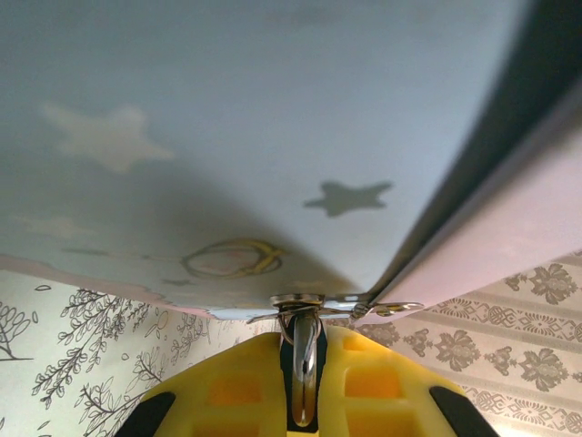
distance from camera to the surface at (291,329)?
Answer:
It's roughly 7.7 cm from the lens.
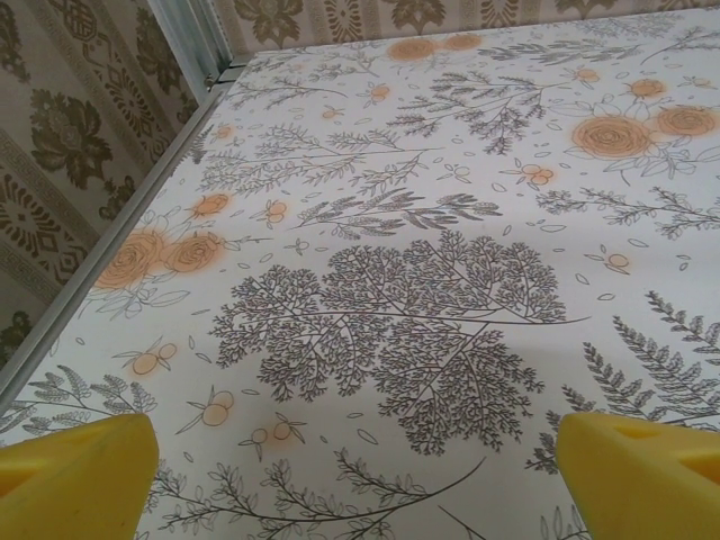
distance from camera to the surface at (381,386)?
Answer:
It's roughly 17.2 cm from the lens.
